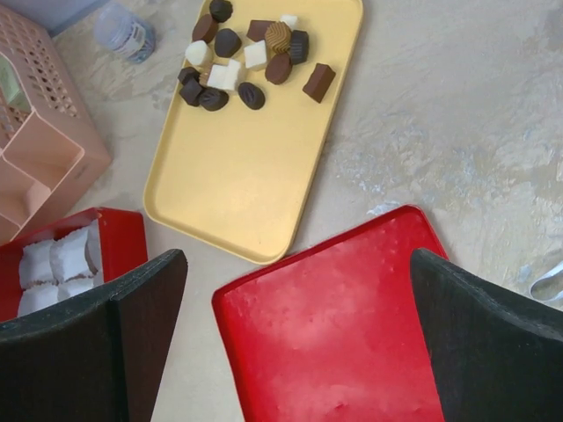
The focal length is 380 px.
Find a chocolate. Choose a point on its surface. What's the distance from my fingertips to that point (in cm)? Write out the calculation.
Where the fingertips would meet: pixel (296, 256), depth ≈ 15.0 cm
Chocolate: pixel (323, 75), depth ≈ 38.6 cm
Forward = object depth - fingertip depth = 38.6 - 15.0 = 23.6 cm
Right of the fingertips ≈ 2.4 cm
Down from the fingertips ≈ -15.9 cm
Distance = √(forward² + right² + down²) = √(23.6² + 2.4² + (-15.9)²) = 28.6 cm
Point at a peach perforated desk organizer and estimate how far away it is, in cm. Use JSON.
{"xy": [12, 162], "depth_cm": 50.4}
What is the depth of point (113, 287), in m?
0.102
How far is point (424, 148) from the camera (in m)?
0.355
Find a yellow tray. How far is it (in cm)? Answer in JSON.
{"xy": [237, 154], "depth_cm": 44.3}
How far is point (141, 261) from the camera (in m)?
0.477
